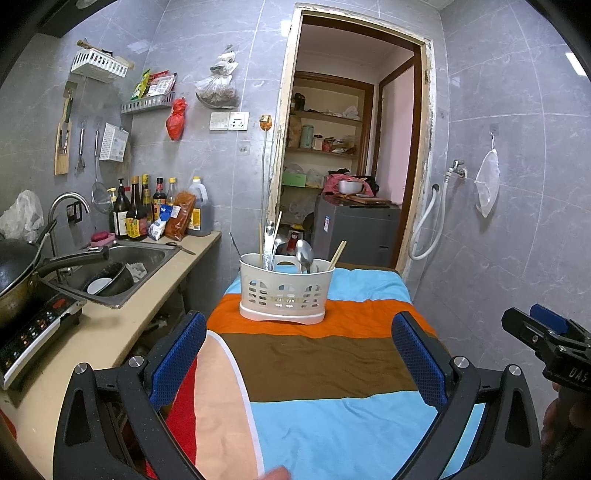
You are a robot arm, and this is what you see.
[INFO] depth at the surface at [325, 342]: 0.4 m
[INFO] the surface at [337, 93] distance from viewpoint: 1.9 m
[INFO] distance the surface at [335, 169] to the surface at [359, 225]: 1.0 m
